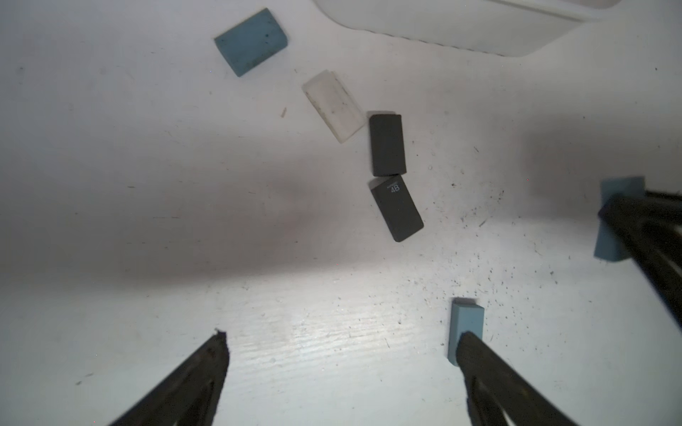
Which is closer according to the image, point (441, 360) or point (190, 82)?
point (190, 82)

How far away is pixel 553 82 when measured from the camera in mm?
231

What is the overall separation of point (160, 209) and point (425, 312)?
208mm

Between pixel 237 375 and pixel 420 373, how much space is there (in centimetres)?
13.9

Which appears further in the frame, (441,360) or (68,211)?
(441,360)

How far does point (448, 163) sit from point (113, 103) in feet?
0.81

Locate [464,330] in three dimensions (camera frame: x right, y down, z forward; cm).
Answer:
(10.0, 9.2, 19.2)

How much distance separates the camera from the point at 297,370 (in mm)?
173

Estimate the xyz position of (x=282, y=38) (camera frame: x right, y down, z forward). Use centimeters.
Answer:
(-4.1, -11.4, 17.2)

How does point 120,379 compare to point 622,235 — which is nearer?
point 622,235

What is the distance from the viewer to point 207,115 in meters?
0.17

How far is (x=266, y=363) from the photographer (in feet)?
0.56

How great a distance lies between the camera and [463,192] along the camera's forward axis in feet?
0.68

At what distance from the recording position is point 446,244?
0.20 metres

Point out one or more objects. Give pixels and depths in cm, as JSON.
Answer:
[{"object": "pale blue eraser", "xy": [467, 317], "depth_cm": 19.2}]

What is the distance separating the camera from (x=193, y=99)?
0.17m

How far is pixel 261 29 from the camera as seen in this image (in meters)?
0.17

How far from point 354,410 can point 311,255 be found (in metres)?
0.11
